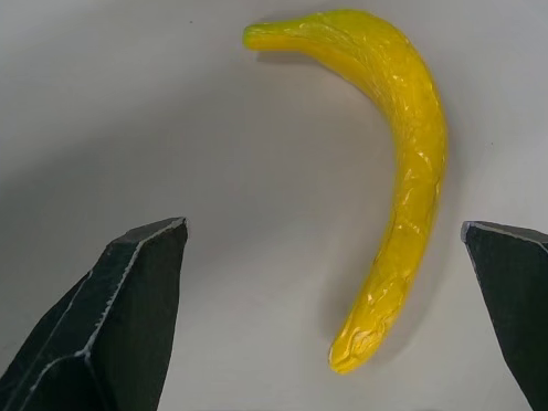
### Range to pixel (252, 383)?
Pixel (252, 383) is at a depth of 16.2 cm.

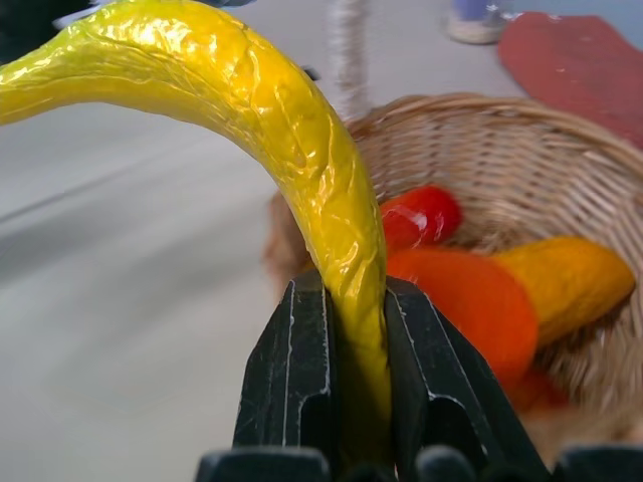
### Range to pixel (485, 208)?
Pixel (485, 208) is at a depth of 28.3 cm.

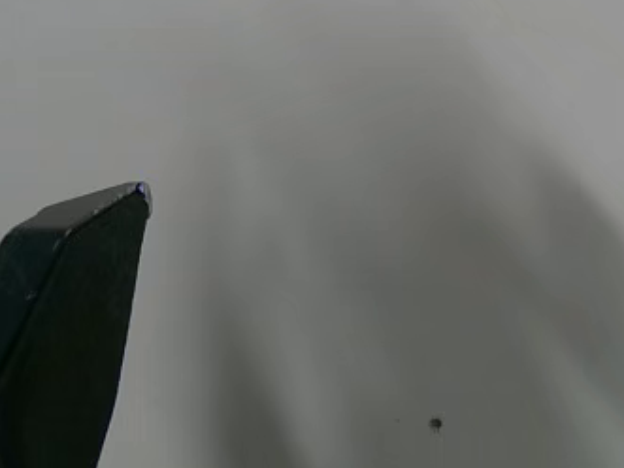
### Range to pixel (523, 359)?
Pixel (523, 359) is at a depth of 14.6 cm.

